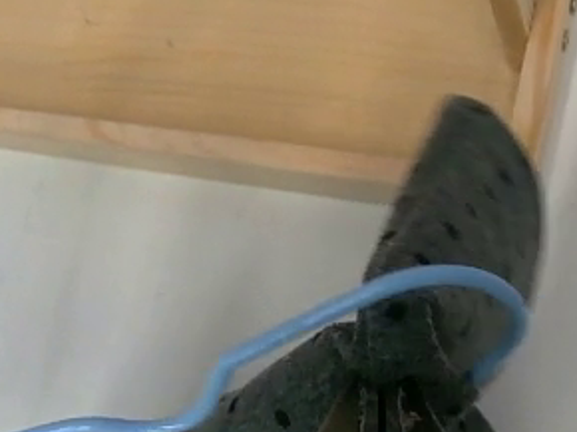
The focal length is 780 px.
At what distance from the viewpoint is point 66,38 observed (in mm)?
604

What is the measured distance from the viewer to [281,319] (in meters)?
0.51

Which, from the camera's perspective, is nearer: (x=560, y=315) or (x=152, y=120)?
(x=560, y=315)

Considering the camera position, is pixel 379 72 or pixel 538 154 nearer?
pixel 538 154

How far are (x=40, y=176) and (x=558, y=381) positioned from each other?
39.6 cm

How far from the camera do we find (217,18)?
0.57m

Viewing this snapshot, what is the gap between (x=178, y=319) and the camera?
1.758 ft

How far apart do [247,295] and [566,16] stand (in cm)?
26.1

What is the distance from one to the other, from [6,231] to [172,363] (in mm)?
169

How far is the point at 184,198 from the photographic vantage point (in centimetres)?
55.8

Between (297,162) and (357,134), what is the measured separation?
5.6 centimetres

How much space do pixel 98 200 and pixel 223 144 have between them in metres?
0.12

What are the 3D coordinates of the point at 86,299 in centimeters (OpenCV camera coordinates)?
(-13.9, 5.9, 56.5)

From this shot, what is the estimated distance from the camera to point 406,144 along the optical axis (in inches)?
19.84

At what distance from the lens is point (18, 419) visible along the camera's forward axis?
56.1cm

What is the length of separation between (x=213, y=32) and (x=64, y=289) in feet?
0.68

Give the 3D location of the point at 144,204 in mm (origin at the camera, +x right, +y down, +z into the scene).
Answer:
(-98, -7, 568)

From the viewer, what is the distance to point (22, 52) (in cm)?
61.5

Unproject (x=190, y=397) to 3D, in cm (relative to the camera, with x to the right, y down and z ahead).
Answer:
(-6.3, 11.9, 51.8)

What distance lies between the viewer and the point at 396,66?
52.0 cm
